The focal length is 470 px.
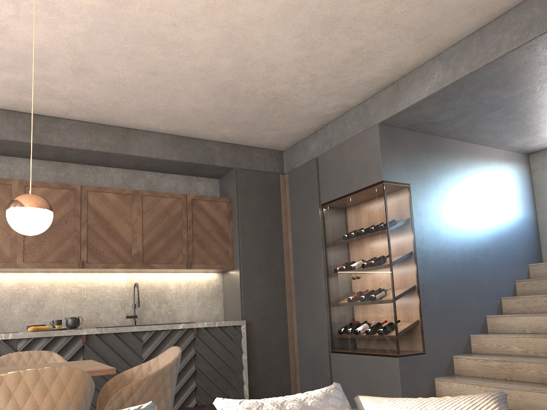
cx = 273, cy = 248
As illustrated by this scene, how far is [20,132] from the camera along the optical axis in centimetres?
451

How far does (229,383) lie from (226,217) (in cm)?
191

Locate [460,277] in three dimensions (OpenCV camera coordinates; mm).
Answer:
(1889, 294, 4759)

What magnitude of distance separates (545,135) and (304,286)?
3.07 metres

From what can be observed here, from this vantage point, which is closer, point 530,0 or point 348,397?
point 530,0

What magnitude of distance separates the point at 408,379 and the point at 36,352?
3044 millimetres

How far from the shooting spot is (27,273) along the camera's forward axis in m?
4.80

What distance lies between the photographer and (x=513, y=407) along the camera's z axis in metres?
3.70

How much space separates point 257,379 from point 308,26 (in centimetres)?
367

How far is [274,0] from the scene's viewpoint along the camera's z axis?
3123 millimetres

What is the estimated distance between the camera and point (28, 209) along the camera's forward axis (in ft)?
8.47

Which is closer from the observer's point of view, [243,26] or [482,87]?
[243,26]

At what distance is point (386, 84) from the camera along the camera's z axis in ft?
14.3

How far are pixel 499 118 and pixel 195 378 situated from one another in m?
3.98

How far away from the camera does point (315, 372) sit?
17.2 ft

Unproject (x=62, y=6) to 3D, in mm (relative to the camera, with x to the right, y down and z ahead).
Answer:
(-1378, -1576, 3076)

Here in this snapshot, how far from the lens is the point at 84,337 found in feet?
14.5

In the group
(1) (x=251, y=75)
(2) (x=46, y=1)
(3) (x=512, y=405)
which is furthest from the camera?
(1) (x=251, y=75)

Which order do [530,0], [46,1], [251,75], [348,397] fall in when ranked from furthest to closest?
[348,397]
[251,75]
[530,0]
[46,1]

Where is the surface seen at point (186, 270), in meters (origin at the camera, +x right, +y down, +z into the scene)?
(-1.01, 0.26, 5.47)

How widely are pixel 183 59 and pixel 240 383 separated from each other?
3318 millimetres

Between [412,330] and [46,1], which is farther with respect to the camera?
[412,330]

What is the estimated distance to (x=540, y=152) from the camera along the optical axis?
5576 millimetres
